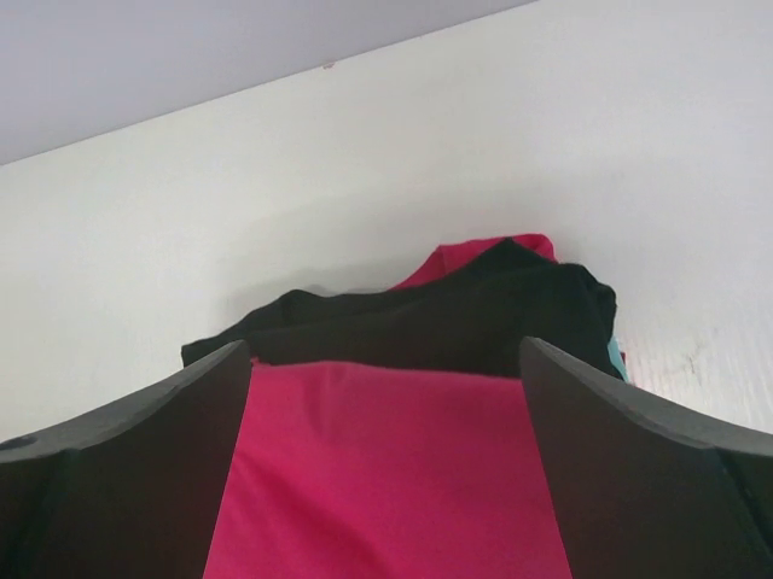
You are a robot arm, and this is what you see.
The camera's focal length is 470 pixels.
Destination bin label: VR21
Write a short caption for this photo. Pink and black fabric lies on a white surface between two dark gripper fingers.
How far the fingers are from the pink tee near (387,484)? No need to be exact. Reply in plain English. Distance from the fingertips to the pink tee near (387,484): 86 mm.
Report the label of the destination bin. The destination bin is labelled VR21.
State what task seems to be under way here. A gripper seems to be handling pieces of cloth, perhaps to pick up or sort them.
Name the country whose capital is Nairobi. Kenya
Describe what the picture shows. Bright pink and black cloth is bunched together on a white surface, with a bit of light blue at the right edge and dark gripper fingers on either side.
